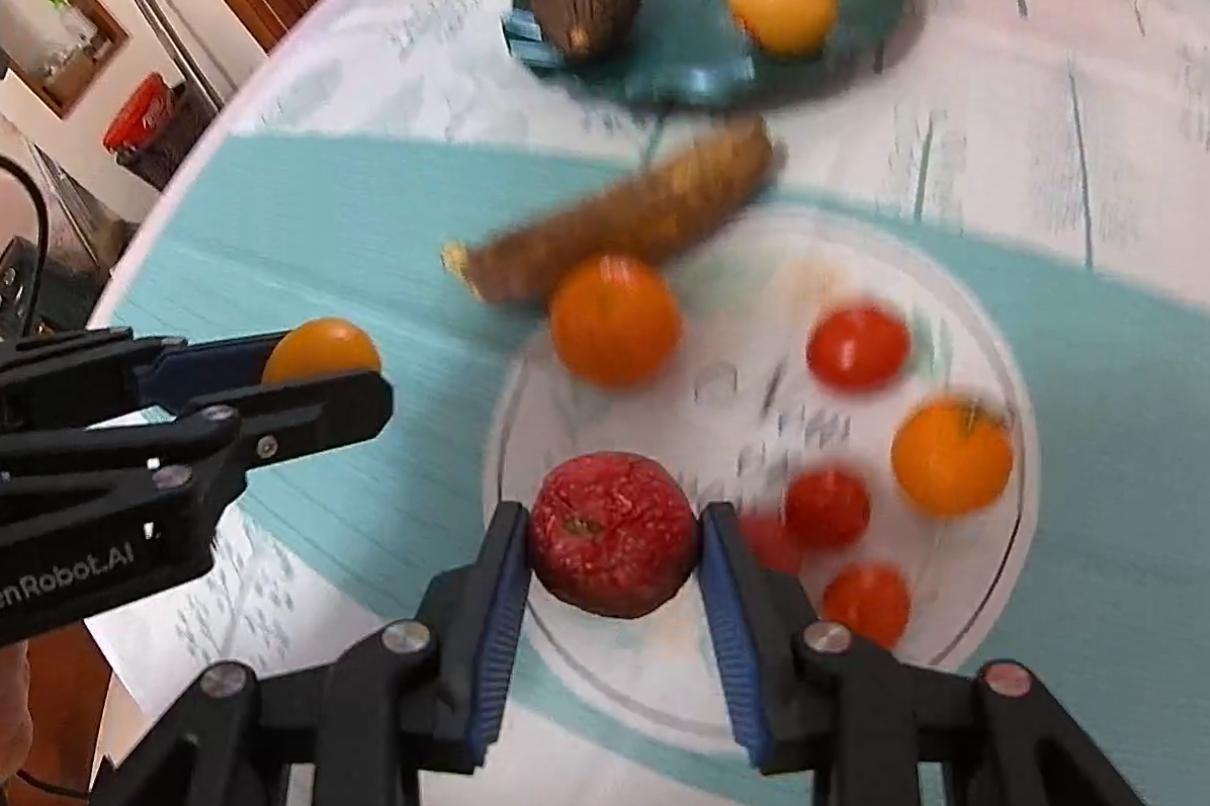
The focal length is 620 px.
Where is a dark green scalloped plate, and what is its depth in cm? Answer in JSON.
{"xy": [687, 52], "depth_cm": 30.3}
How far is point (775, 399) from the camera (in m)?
0.215
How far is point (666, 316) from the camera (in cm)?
21.2
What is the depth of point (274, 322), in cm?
31.0
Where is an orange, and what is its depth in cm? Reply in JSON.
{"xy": [613, 312], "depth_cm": 20.8}
